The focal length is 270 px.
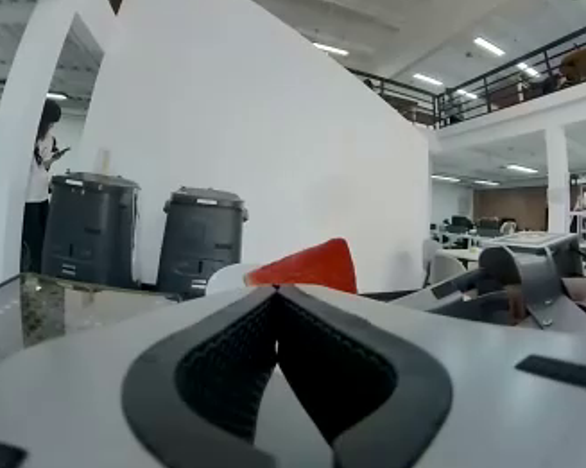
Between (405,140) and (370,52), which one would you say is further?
(370,52)

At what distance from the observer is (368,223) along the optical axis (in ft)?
10.031

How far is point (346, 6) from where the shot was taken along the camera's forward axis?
4629 millimetres

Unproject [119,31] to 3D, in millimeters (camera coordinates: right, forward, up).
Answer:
(-1756, 1855, 1916)

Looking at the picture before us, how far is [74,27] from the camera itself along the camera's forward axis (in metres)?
1.394

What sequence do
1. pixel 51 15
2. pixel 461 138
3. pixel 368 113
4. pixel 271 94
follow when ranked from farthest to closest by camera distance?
pixel 461 138, pixel 368 113, pixel 271 94, pixel 51 15

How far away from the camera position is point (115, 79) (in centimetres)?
195.6

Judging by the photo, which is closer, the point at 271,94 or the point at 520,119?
the point at 271,94

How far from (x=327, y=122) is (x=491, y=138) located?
3507 mm

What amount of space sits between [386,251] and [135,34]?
3.650 metres

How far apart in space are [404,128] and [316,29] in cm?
474.1

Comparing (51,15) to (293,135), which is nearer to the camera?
(51,15)

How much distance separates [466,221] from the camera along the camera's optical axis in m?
8.359

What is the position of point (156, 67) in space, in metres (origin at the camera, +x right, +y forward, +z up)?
(-1.323, 2.053, 1.540)

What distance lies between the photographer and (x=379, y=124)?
293.6 cm

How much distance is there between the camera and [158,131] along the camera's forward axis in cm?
217.9

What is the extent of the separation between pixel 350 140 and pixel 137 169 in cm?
222.5

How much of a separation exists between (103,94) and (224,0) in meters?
1.652

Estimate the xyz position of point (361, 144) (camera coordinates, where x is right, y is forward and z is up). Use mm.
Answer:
(785, 2892, 983)

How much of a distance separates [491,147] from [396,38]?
3.774 m

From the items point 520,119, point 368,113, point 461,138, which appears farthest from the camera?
point 461,138

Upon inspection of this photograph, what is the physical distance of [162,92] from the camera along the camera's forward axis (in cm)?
212.0

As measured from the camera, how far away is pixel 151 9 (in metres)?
1.901
